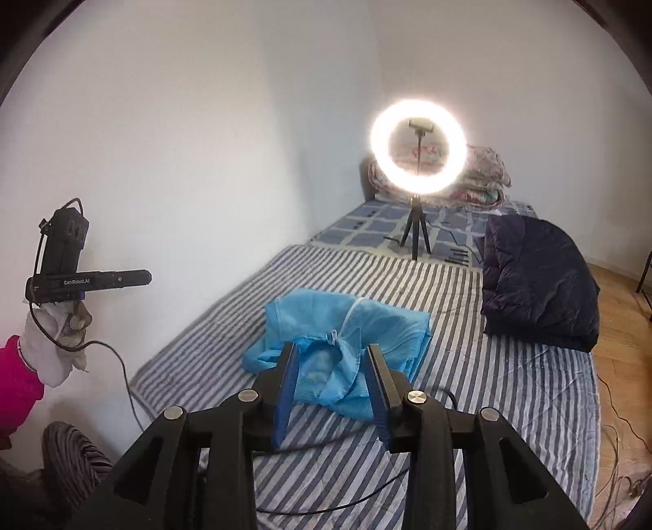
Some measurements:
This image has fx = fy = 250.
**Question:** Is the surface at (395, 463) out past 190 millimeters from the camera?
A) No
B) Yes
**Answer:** B

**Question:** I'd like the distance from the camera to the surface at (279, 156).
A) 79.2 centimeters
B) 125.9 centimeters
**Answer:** A

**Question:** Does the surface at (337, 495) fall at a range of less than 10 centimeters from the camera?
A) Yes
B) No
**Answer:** B

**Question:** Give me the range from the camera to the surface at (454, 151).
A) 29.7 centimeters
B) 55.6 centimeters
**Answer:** B

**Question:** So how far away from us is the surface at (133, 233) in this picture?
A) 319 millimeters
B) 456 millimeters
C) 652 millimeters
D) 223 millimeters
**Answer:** B

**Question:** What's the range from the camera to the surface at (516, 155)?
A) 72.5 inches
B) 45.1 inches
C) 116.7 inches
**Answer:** B

